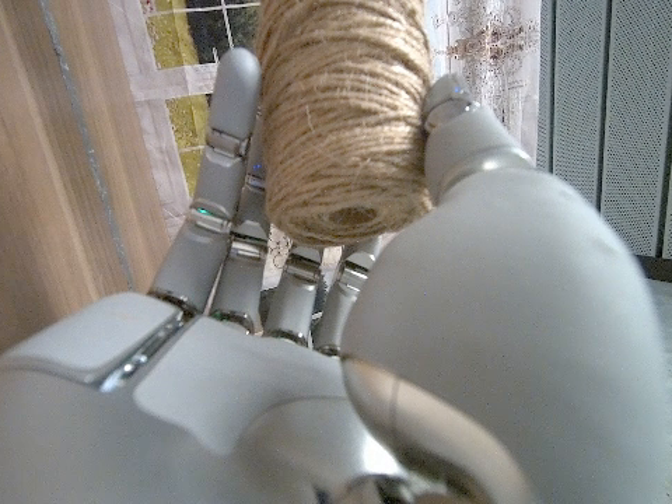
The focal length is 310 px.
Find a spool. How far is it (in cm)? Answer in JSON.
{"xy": [342, 119], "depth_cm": 9.2}
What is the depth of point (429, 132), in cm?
9.4
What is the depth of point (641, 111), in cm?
105.8
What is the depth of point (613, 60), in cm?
110.3
